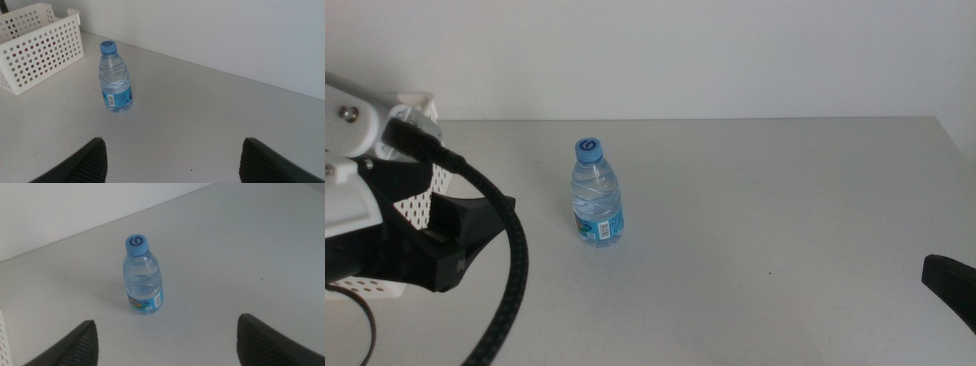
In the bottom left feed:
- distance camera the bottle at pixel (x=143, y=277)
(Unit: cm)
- 36.0cm
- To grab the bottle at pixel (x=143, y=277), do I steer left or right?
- left
